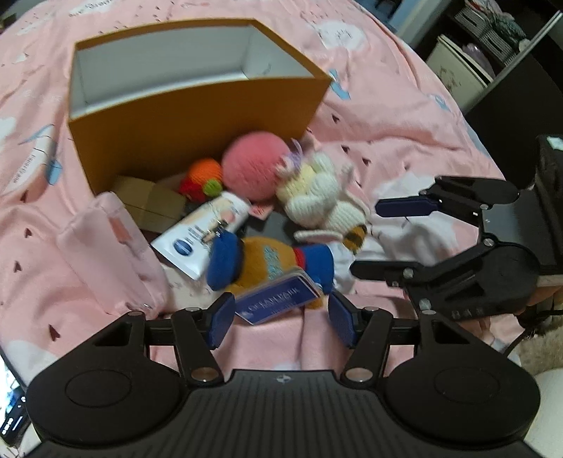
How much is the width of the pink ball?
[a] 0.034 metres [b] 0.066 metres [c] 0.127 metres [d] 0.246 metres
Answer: b
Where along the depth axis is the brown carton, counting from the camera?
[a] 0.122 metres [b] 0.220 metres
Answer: b
